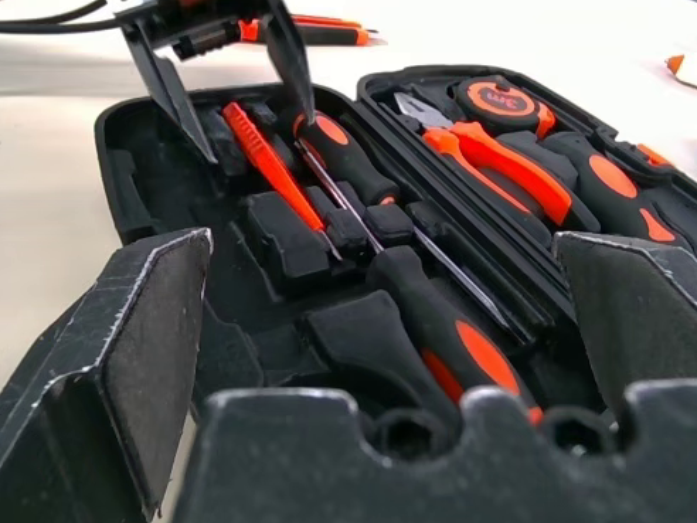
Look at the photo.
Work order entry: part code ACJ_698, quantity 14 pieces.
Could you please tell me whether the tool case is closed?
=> No, the tool case is open.
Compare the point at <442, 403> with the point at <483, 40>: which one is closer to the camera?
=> the point at <442, 403>
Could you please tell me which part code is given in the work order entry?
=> The part code is ACJ_698.
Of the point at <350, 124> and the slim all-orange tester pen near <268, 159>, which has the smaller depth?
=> the slim all-orange tester pen near <268, 159>
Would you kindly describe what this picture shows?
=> An open black case of orange and black hand tools lies on a pale surface, seen between dark gripper jaws, with another gripper reaching in from the top.
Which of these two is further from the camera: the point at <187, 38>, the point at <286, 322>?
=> the point at <187, 38>
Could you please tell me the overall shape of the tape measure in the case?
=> Roughly round
